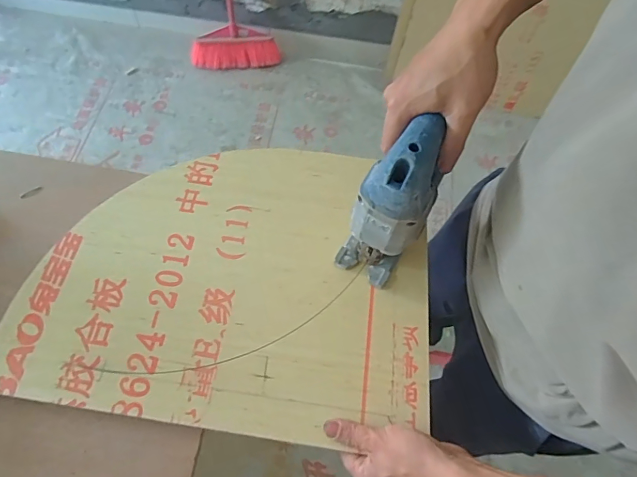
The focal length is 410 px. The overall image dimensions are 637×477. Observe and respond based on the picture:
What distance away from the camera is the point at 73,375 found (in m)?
0.439

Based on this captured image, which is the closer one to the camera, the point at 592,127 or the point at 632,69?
the point at 632,69

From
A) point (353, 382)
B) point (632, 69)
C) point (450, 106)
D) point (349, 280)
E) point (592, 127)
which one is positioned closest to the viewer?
point (632, 69)

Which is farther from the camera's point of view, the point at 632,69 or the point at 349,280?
the point at 349,280

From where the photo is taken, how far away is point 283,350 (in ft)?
1.545

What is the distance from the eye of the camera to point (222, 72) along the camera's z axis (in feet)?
5.323

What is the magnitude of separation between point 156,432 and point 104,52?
5.527 ft

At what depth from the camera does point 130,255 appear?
50.6 cm

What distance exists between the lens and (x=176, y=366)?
45.4 cm

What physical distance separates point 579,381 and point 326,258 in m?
0.284

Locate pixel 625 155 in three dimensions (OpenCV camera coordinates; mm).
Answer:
(172, -47, 249)

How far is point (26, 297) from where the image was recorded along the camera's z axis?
0.474 m

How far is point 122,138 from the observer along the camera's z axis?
1.482 metres

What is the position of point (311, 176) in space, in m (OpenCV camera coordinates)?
(-0.011, -0.087, 0.580)

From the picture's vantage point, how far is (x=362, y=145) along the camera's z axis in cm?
153.7

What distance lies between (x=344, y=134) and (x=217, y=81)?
0.553 meters

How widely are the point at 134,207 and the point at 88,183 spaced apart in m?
0.088

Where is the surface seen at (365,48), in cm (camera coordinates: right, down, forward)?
(18.3, -75.7, 166.0)

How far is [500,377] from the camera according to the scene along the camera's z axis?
0.493 m

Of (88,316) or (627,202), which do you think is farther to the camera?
(88,316)

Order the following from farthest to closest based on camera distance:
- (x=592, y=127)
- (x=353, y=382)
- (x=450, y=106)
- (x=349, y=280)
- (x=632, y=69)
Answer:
(x=349, y=280)
(x=353, y=382)
(x=450, y=106)
(x=592, y=127)
(x=632, y=69)

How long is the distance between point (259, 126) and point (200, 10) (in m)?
0.539

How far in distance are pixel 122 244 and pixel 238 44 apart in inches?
51.15
